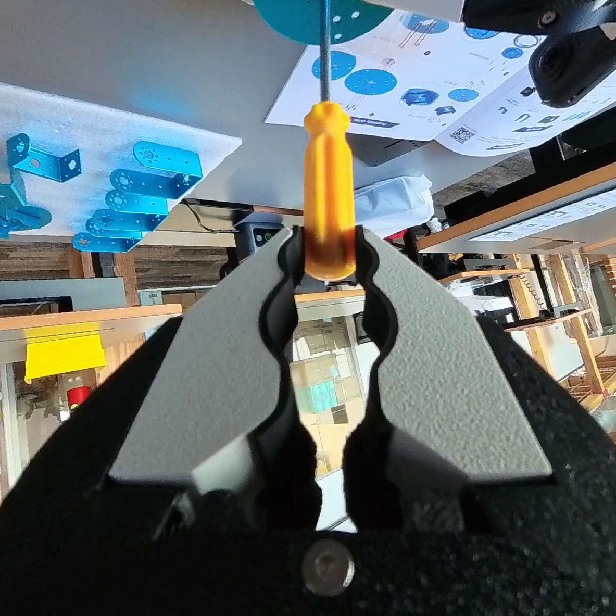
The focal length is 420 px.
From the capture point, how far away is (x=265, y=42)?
281 mm

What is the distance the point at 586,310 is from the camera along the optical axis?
4.211 m

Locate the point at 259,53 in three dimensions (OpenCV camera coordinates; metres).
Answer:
(-0.033, -0.185, 0.291)

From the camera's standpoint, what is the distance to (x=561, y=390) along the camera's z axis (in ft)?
0.246

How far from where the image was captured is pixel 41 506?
65mm

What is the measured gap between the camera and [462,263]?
2.795 meters

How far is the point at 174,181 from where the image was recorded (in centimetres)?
43.9

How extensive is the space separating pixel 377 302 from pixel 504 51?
34.7 centimetres

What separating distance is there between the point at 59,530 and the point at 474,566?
0.178 ft

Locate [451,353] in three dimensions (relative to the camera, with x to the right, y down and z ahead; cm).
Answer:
(2.9, 0.9, 8.4)

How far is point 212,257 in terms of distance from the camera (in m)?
3.625

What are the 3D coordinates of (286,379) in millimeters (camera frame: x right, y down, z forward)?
(-3, 13, 80)

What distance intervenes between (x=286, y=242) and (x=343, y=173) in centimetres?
3.8

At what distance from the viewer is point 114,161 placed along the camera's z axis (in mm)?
391

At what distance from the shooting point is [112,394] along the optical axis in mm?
80
